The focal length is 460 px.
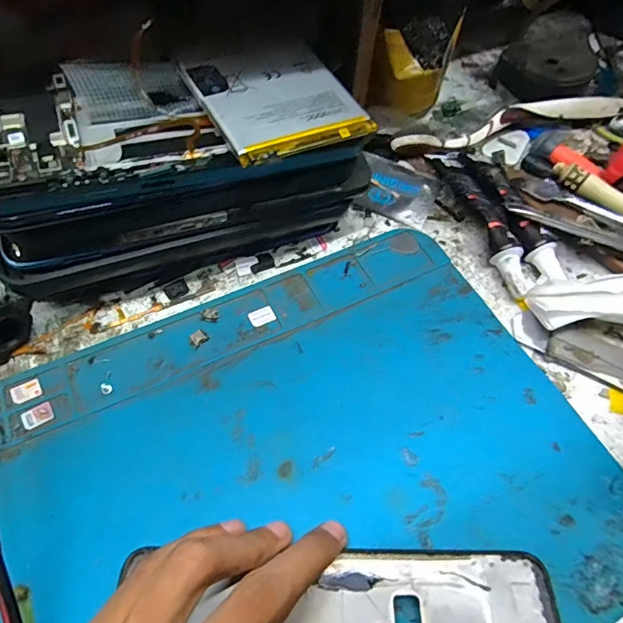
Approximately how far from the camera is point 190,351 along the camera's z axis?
0.727 ft

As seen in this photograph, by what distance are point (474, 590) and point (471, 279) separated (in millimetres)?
152

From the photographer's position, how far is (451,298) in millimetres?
247

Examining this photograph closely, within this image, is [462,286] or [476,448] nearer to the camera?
[476,448]

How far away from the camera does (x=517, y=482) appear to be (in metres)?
0.200

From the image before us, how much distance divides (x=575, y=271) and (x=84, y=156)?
0.252m

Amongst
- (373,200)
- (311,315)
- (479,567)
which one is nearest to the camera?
(479,567)

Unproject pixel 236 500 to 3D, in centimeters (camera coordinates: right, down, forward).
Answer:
(-3.1, 7.8, 18.9)

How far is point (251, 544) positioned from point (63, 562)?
0.256 feet

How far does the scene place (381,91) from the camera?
0.297 m

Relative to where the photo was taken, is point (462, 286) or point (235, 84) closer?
point (235, 84)

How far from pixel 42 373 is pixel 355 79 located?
9.34 inches

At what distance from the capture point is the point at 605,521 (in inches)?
7.53

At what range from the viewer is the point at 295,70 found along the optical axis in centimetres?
21.2

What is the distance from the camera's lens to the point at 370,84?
0.957ft

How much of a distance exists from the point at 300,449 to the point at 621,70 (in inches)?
15.09

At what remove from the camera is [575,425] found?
0.213 meters

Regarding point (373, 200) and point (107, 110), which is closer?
point (107, 110)

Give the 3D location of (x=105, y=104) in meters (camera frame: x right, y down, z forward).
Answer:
(-0.086, -0.086, 0.193)

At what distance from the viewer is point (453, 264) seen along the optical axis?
0.854 ft

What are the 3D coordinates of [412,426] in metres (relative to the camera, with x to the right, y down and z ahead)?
(0.046, 0.052, 0.210)

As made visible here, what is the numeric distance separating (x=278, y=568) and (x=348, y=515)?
0.048 metres

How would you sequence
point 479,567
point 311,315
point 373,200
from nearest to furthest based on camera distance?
1. point 479,567
2. point 311,315
3. point 373,200
